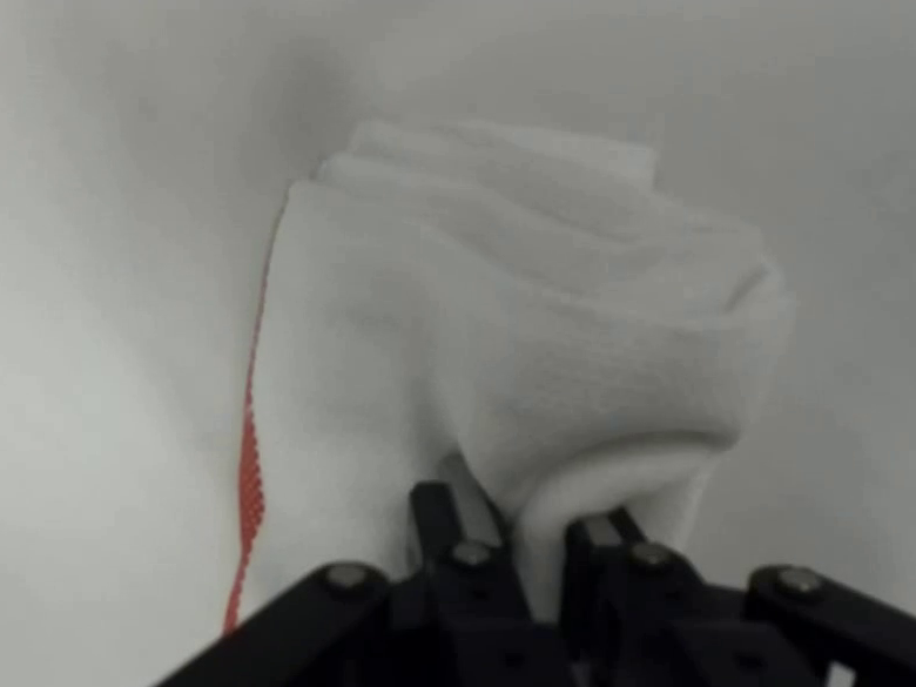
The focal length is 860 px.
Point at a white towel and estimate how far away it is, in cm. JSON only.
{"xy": [525, 318], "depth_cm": 14.2}
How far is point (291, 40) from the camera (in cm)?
18.4
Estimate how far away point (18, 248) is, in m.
0.21
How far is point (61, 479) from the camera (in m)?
0.21
